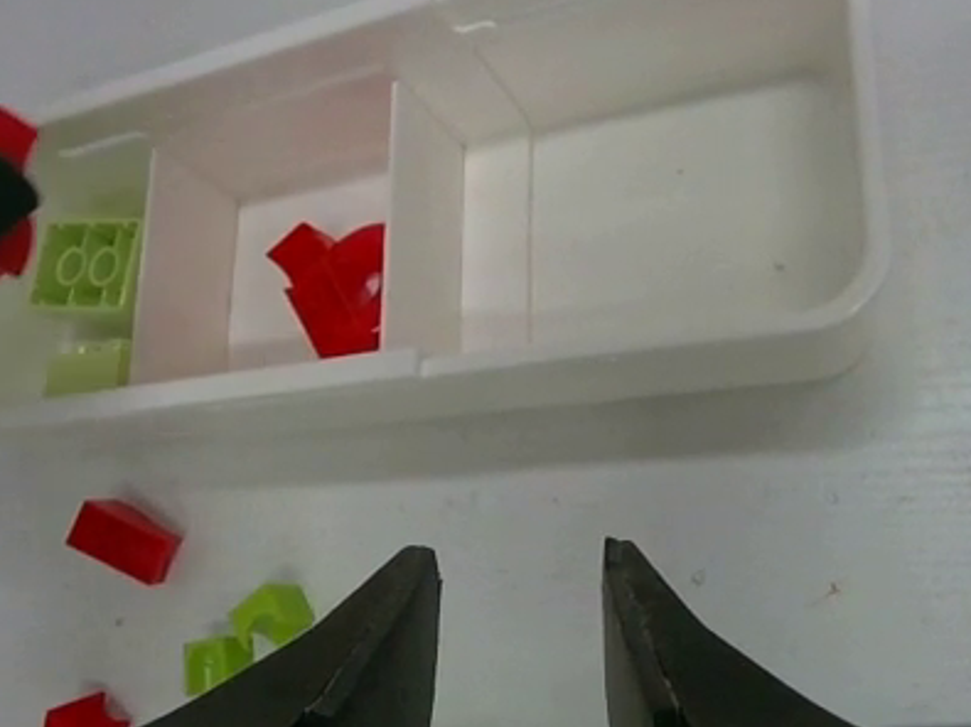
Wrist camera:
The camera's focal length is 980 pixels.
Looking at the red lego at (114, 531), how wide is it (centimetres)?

1.8 centimetres

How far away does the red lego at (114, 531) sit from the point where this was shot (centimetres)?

30.6 centimetres

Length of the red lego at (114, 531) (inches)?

1.3 inches

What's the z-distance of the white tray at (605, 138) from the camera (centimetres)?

27.3 centimetres

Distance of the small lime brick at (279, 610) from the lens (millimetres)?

274 millimetres

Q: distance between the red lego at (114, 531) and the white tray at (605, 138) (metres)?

0.194 metres

